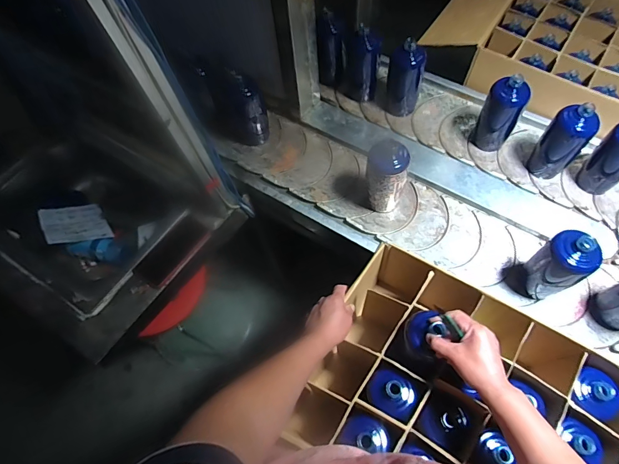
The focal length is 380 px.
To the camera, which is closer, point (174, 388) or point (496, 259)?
point (496, 259)

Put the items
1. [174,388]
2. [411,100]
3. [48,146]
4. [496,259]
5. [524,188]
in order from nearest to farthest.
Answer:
[496,259], [524,188], [411,100], [48,146], [174,388]

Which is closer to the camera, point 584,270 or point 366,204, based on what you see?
point 584,270

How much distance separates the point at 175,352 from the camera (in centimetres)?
139.9

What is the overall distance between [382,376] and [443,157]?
53.0 cm

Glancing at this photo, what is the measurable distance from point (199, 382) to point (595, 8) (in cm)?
169.2

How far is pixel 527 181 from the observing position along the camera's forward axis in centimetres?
84.3

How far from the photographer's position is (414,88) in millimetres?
885

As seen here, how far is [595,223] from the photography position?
30.44 inches

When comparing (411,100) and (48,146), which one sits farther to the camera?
(48,146)

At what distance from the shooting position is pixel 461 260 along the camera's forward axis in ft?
2.517

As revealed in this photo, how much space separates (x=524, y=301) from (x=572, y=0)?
2.813 ft

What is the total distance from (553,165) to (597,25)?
425 mm

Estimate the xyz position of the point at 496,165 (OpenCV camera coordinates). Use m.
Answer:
(0.446, -0.159, 0.866)

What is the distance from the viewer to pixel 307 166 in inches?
35.61

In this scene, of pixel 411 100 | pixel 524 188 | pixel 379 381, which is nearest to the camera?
pixel 379 381

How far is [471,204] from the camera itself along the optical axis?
81.9 centimetres

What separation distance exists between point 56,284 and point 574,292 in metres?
1.065

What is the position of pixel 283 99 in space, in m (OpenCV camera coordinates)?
(-0.059, -0.318, 0.909)

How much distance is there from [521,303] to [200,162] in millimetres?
675

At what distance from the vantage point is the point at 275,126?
3.164ft

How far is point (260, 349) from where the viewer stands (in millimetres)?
1435

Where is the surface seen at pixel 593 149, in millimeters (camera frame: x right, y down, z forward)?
(658, -192, 828)
